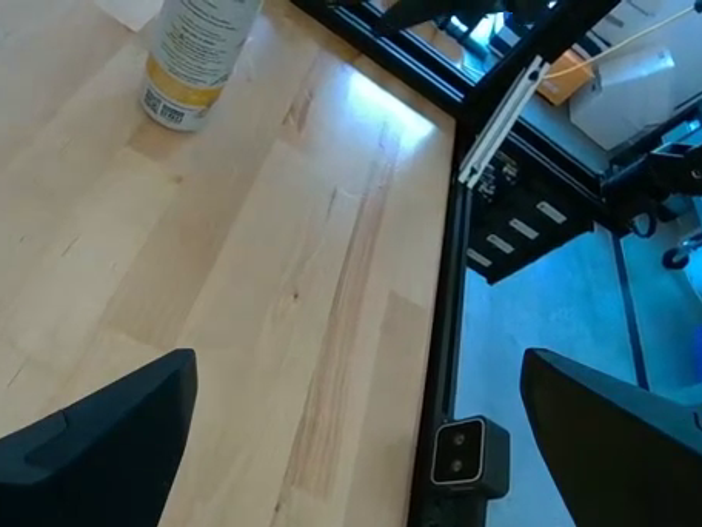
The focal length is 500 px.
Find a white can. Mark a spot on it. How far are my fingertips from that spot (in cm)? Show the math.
Where the fingertips would meet: pixel (354, 369), depth ≈ 11.0 cm
White can: pixel (205, 25), depth ≈ 31.4 cm
Forward = object depth - fingertip depth = 31.4 - 11.0 = 20.4 cm
Right of the fingertips ≈ -7.5 cm
Down from the fingertips ≈ -18.2 cm
Distance = sqrt(forward^2 + right^2 + down^2) = sqrt(20.4^2 + (-7.5)^2 + (-18.2)^2) = 28.3 cm
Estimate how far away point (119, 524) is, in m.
0.074
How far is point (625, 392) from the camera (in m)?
0.081
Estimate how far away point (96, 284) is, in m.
0.301
